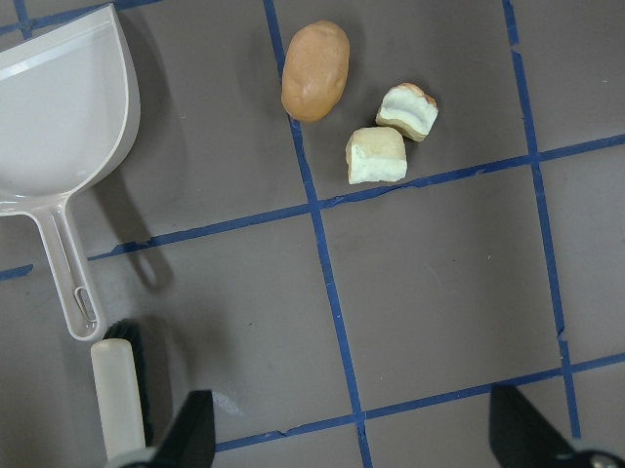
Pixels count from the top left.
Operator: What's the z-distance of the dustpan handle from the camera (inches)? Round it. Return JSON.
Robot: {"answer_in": 16}
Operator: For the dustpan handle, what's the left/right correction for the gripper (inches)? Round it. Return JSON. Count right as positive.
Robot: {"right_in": -9}
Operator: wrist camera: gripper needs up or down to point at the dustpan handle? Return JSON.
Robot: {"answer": "up"}
